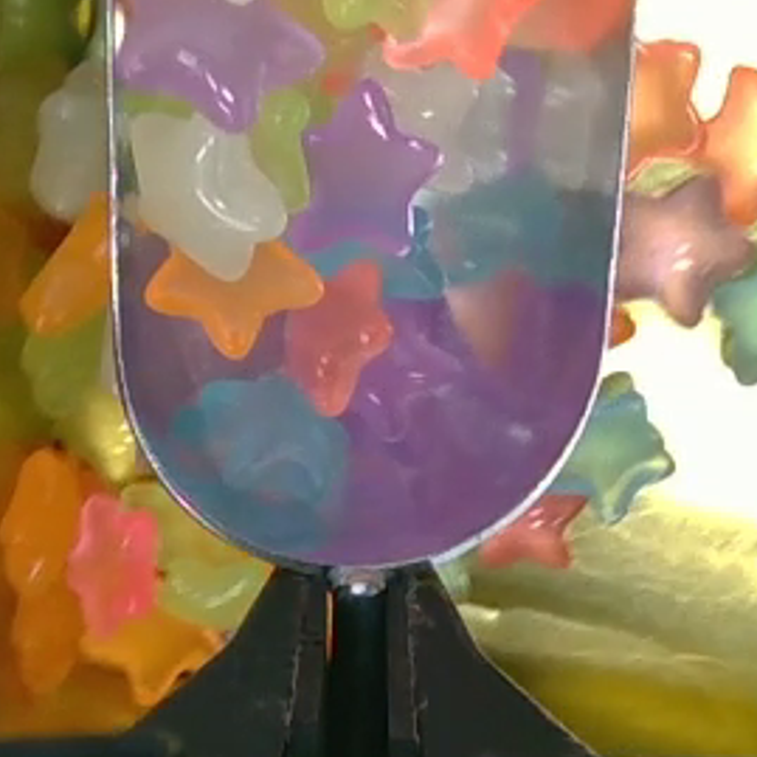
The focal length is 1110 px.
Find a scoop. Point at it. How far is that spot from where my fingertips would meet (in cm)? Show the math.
Where the fingertips would meet: at (366, 594), depth ≈ 14.9 cm
Scoop: at (372, 37), depth ≈ 11.7 cm
Forward = object depth − fingertip depth = 11.7 − 14.9 = -3.2 cm
Right of the fingertips ≈ 0.1 cm
Down from the fingertips ≈ -6.3 cm
Distance = √(forward² + right² + down²) = √((-3.2)² + 0.1² + (-6.3)²) = 7.1 cm
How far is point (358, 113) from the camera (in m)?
0.118
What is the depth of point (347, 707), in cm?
11.5
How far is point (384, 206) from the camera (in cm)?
12.1
